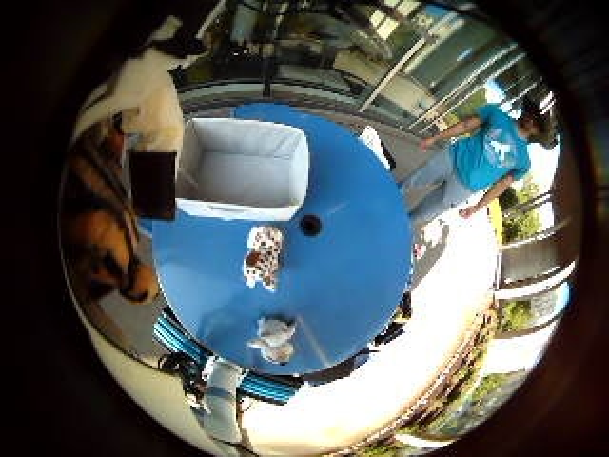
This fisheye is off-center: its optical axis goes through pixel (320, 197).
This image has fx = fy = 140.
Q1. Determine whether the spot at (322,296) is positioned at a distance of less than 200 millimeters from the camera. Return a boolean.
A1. False

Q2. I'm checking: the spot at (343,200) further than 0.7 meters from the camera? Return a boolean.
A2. False

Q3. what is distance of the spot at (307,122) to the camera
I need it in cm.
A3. 58.7 centimeters.

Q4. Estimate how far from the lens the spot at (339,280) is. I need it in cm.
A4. 45.5 centimeters.

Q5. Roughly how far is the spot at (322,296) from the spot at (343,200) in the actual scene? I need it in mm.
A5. 341 millimeters.

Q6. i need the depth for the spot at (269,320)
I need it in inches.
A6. 13.2 inches.

